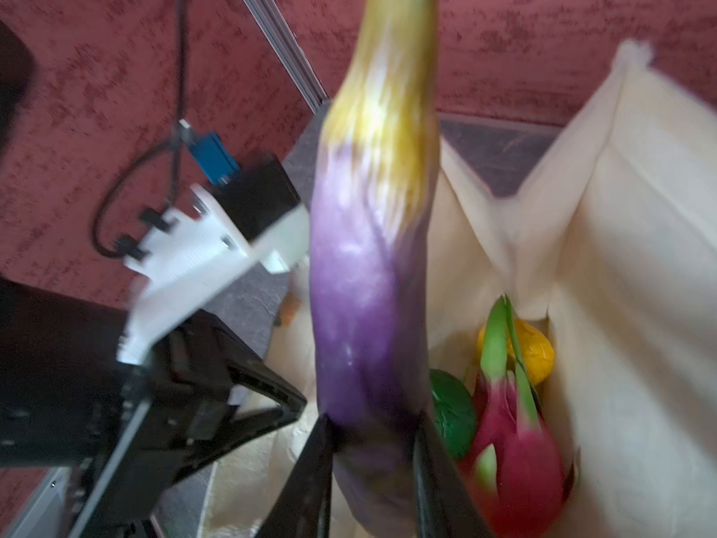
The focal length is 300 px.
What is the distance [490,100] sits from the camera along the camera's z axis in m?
0.45

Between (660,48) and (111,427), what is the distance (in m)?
0.51

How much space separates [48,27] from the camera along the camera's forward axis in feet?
1.27

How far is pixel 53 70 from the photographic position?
0.40 meters

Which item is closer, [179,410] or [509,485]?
[179,410]

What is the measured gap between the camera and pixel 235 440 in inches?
6.50

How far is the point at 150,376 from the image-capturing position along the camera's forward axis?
0.11 m

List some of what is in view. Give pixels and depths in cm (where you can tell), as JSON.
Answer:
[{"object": "yellow fruit", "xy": [535, 355], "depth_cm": 23.3}, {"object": "purple eggplant", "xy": [371, 279], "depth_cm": 7.3}, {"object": "dark green vegetable", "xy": [452, 420]}, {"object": "bag", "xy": [640, 279]}, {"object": "pink dragon fruit", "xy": [519, 451], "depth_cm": 20.8}]

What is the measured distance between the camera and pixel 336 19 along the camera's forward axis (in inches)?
19.32

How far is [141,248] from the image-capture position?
0.13 m

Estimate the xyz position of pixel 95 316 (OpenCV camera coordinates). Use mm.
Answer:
(-108, 18, 129)

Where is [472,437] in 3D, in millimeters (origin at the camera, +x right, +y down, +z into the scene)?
(88, 120, 230)

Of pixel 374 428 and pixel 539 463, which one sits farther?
pixel 539 463

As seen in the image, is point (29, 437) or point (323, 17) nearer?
point (29, 437)

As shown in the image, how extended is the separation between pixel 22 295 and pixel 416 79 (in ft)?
0.50

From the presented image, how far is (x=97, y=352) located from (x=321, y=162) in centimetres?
11.5

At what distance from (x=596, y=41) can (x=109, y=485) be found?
1.639ft

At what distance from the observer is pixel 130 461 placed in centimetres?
10.1
